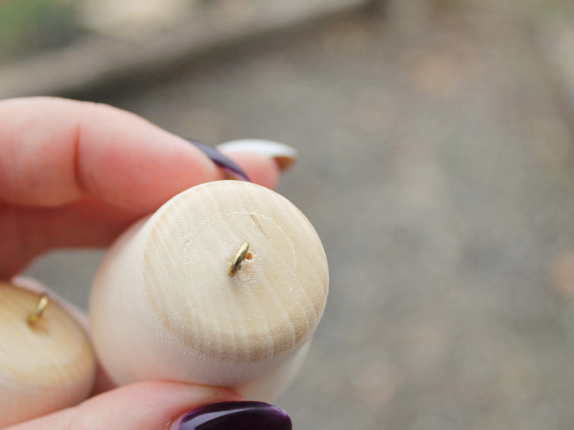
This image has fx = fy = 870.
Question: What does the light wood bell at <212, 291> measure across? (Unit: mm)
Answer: Around 32 mm

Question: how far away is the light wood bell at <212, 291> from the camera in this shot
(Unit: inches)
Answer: Around 4.3 in

